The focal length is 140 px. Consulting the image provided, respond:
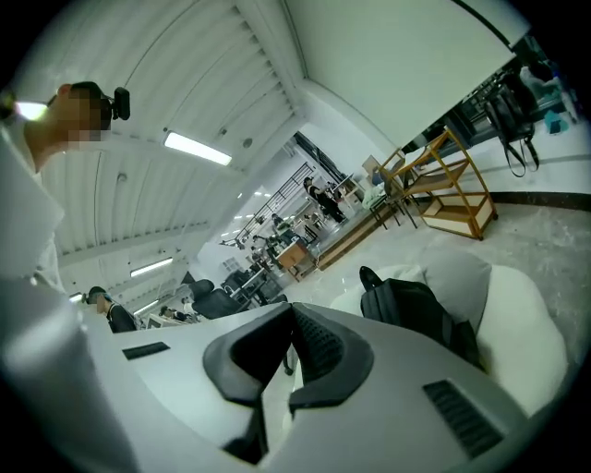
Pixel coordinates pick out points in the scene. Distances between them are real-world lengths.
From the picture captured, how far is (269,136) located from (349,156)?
1.836 metres

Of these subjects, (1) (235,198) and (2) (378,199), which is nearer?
(2) (378,199)

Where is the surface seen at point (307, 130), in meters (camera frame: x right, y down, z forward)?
(0.409, -2.852, 3.332)

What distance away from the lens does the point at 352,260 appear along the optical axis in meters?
2.005

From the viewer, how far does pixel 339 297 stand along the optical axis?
58.0cm

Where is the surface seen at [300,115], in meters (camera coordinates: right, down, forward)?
(0.187, -2.649, 2.580)

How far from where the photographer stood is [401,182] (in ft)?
5.283

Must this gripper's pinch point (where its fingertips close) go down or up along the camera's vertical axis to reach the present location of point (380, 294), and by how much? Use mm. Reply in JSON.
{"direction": "down", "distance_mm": 98}

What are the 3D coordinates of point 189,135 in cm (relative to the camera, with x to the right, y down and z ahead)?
(-147.9, -142.1, 148.5)

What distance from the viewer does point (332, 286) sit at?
179.2 cm

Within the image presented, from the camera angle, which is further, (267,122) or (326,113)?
(267,122)

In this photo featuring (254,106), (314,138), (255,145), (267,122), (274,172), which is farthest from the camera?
(274,172)

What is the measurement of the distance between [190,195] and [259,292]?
2.480 meters

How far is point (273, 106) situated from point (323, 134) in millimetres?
1247

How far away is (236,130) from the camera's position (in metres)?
2.055

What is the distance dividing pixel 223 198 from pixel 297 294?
303.1cm

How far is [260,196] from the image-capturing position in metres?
4.873

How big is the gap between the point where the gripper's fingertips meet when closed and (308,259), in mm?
3029

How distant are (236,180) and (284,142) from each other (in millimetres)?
1529

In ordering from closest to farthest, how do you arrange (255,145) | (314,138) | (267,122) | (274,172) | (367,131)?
(367,131)
(267,122)
(255,145)
(314,138)
(274,172)

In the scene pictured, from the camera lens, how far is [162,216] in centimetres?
222.4

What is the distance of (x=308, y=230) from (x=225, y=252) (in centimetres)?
278.7

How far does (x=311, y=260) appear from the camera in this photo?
3.067m

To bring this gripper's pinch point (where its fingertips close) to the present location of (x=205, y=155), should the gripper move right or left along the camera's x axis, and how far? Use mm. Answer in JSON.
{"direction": "left", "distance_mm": 1254}

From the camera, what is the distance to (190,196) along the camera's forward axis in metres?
2.506

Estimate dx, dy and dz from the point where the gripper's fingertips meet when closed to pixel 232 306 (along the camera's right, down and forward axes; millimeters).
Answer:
(-637, 727, 1223)

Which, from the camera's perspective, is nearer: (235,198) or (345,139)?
(345,139)
